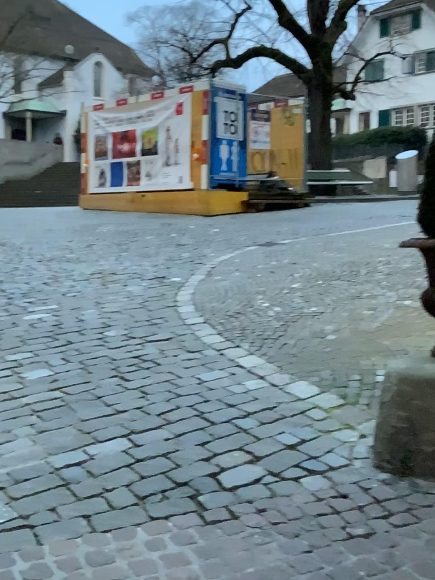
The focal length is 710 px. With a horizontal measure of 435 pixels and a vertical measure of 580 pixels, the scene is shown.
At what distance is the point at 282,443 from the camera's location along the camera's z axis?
344 centimetres

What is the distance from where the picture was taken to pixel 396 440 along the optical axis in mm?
3169

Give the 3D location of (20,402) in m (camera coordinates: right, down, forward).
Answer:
(-1.04, 0.59, 3.84)

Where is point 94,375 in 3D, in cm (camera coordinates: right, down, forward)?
(-73, 51, 431)

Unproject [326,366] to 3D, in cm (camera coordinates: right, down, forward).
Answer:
(68, 47, 451)

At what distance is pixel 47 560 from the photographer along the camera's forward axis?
2.41 metres

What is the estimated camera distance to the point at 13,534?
8.45 ft

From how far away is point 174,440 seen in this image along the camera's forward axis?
3.43 meters

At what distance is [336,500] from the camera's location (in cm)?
288

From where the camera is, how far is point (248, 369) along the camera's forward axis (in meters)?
4.53

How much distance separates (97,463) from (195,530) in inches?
26.8

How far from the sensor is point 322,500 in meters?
2.88

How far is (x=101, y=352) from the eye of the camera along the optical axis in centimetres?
477
